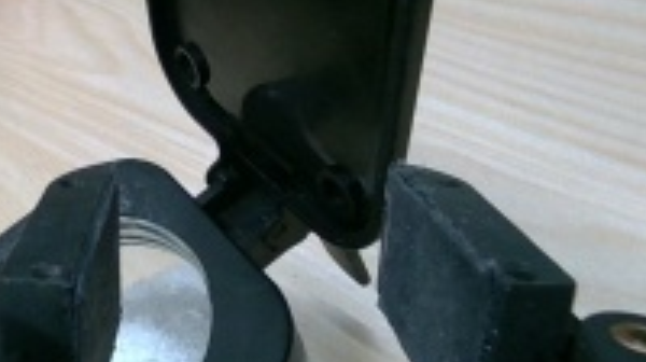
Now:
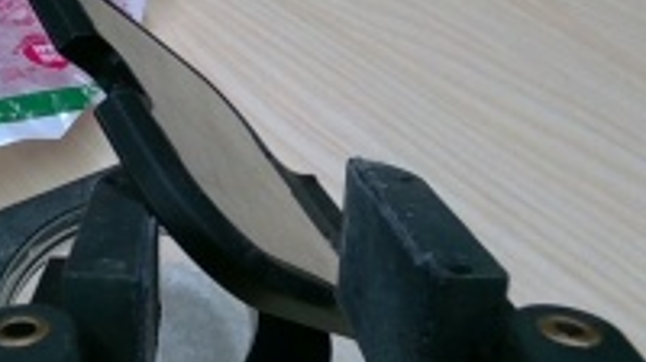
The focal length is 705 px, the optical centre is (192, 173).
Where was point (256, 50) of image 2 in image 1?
hidden
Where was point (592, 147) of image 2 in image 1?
[620, 10]
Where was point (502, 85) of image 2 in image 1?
out of view
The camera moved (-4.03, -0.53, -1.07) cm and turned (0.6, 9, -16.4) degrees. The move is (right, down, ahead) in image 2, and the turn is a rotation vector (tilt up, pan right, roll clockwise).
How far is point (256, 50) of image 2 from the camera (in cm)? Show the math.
Match in image 1: hidden, so can't triangulate
Depth by eye ≈ 32.7 cm
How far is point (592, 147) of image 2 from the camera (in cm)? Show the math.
Match in image 1: (620, 10)
Lens distortion: small
Without the rotation = (620, 10) rotated by (-0.6, -9, 16.4) degrees = (506, 132)
Disparity in x = 506 - 592 = -86 px
Pixels from centre = 506 - 192 = 314 px
Depth = (focal length · move right - pixels from centre · move ahead) / disparity = (705 · (-4.03) - 314 · (-1.07)) / (-86) = (-2841.15 - (-335.98)) / (-86) = -2505.17 / (-86) = 29.1 cm
